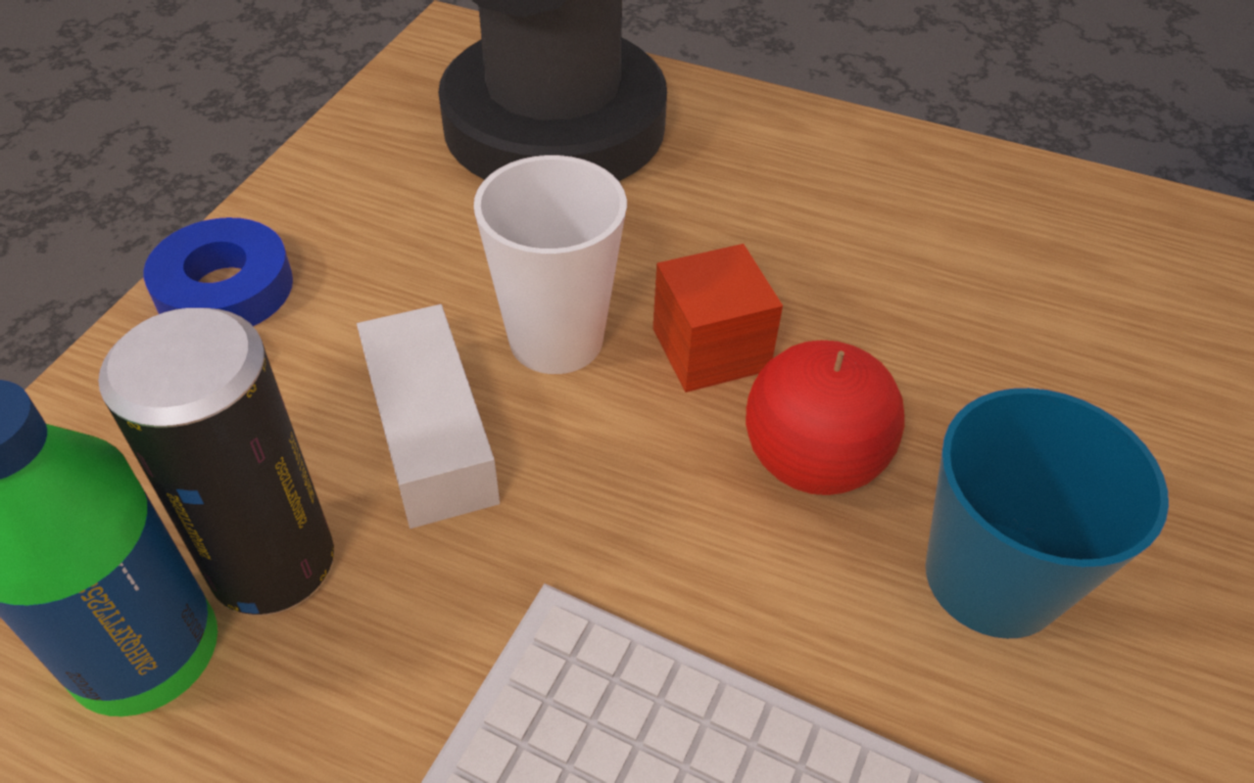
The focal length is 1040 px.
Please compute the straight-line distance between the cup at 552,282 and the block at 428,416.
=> ~3.2 in
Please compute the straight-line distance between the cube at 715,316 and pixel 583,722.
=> ~7.7 in
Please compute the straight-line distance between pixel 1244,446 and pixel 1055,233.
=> ~6.4 in
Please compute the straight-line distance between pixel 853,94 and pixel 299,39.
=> ~38.5 in
